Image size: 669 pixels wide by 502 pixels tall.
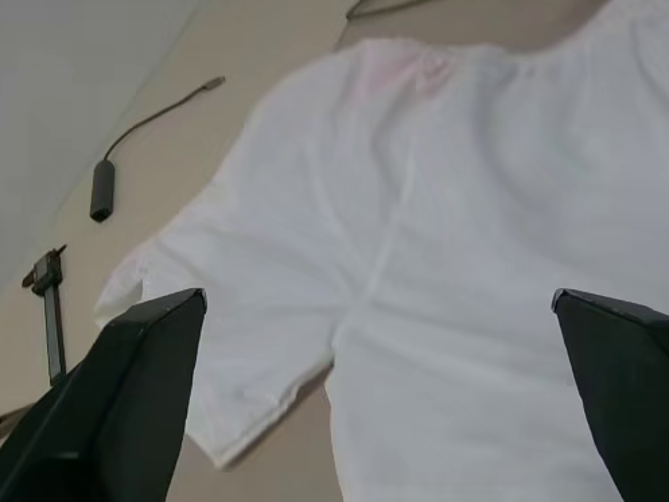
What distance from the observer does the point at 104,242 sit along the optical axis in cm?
56.6

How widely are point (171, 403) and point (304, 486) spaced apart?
0.700 feet

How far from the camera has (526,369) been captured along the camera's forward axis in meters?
0.24

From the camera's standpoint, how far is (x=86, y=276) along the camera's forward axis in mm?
543

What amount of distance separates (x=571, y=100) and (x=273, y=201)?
224 mm

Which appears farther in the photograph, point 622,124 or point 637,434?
point 622,124

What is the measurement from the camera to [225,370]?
351mm

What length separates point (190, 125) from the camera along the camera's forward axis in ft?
2.05

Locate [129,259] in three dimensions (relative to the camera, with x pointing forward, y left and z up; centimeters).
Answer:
(48.5, 18.9, -0.7)

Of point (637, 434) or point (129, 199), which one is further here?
point (129, 199)

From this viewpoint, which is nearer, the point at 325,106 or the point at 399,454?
the point at 399,454

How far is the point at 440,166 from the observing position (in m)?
0.33

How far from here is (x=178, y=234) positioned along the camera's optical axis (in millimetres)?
464

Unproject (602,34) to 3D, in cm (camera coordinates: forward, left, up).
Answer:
(33.3, -16.5, 13.4)

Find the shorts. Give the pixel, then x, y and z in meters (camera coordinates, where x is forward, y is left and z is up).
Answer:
(465, 264), at (0.290, -0.071, -0.007)

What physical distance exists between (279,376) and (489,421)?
135mm

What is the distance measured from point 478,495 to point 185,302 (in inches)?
7.13

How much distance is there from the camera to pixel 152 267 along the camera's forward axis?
1.524 ft
